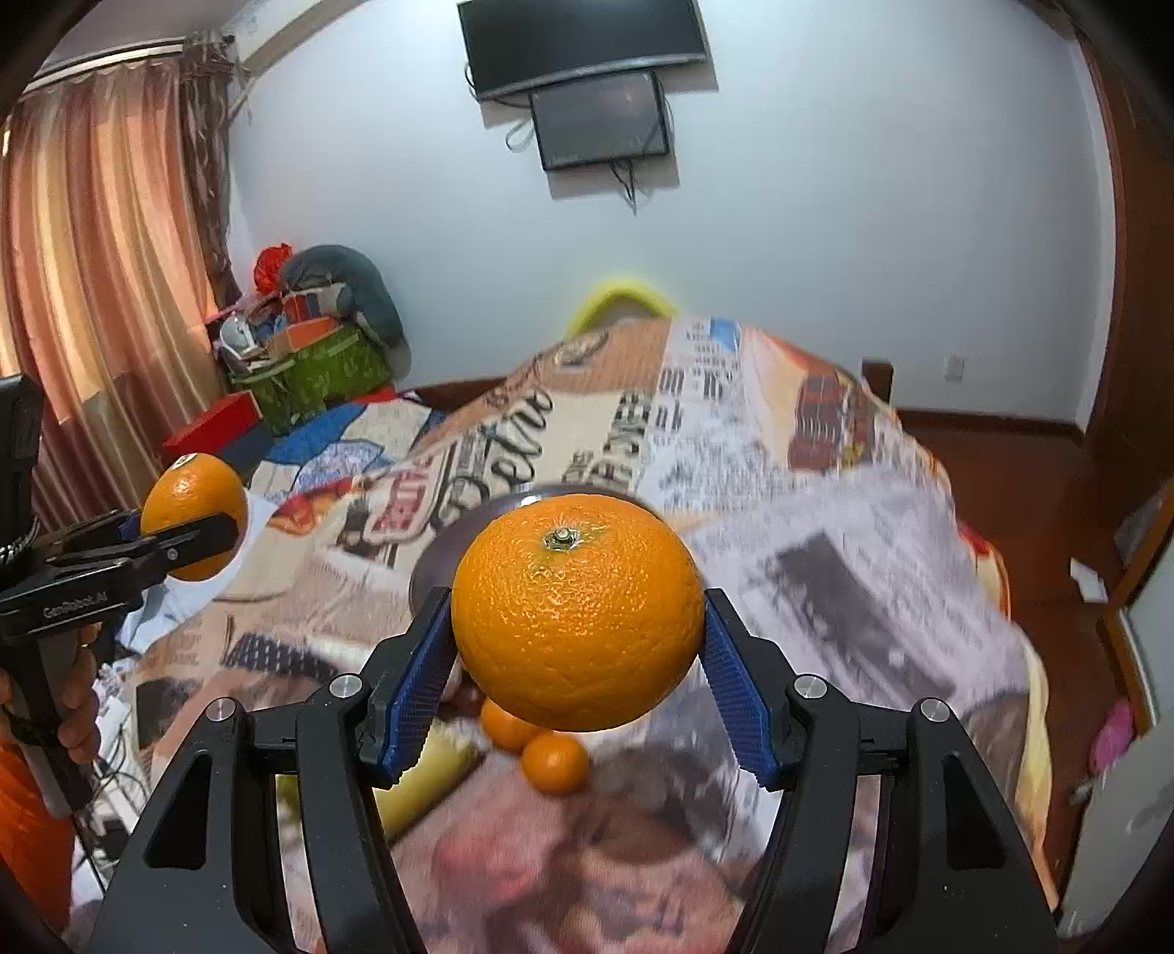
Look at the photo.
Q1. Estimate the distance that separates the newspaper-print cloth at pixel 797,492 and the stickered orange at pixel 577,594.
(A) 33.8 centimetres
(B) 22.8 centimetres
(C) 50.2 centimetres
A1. A

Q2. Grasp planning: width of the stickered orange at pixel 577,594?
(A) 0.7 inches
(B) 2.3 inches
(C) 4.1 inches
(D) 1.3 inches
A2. B

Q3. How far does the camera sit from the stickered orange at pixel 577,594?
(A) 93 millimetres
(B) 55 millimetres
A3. A

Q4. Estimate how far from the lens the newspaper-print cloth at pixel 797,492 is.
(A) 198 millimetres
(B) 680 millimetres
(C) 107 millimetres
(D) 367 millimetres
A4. D

